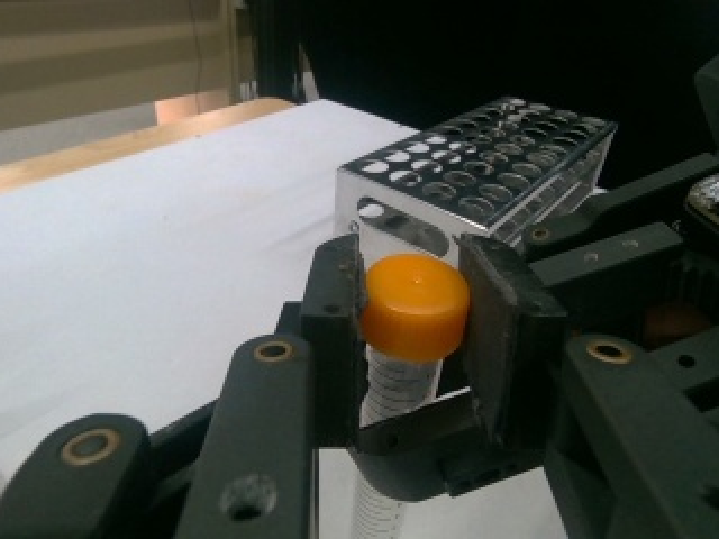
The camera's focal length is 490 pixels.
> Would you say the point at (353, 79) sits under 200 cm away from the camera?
yep
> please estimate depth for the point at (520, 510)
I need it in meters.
0.207 m
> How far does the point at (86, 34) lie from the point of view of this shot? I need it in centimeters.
137.6 cm
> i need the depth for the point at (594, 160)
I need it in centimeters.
38.9 cm
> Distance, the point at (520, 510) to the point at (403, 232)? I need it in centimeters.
15.6 cm
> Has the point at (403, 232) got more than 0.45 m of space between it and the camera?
nope
